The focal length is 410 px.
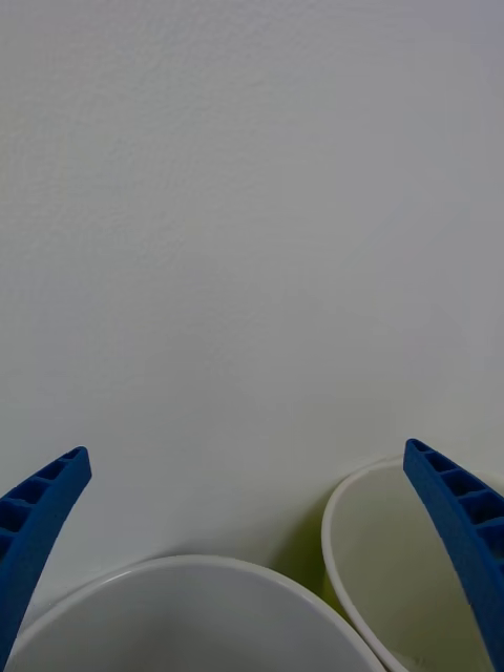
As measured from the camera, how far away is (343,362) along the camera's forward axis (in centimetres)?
29.6

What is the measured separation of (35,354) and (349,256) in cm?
19.0

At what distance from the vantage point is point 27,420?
7.39 inches

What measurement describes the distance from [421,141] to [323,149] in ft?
0.27

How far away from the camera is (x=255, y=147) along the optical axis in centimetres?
20.9

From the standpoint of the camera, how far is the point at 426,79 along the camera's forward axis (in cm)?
25.3

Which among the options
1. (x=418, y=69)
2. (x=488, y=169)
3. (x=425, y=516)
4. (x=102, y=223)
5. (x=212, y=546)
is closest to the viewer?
(x=102, y=223)

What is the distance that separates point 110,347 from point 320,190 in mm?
146

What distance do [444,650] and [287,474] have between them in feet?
0.83

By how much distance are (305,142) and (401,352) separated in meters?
0.18

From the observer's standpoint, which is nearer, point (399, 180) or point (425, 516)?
point (399, 180)

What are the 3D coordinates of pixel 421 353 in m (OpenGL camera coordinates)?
(0.143, -0.013, -0.343)

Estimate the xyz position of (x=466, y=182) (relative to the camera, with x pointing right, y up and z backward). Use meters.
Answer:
(0.159, 0.115, -0.302)

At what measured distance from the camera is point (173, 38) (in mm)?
174

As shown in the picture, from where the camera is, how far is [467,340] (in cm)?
37.2

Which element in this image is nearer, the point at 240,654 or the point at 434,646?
the point at 240,654

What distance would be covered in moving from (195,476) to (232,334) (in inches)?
3.66

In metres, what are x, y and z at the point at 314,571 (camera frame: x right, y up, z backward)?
(0.057, -0.207, -0.363)

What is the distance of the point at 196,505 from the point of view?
26.3 cm

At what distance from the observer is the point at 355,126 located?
23.7 centimetres

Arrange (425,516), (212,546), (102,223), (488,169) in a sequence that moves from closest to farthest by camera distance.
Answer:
(102,223)
(212,546)
(488,169)
(425,516)

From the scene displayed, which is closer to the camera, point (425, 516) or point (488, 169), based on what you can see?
point (488, 169)

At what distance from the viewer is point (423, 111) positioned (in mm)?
260
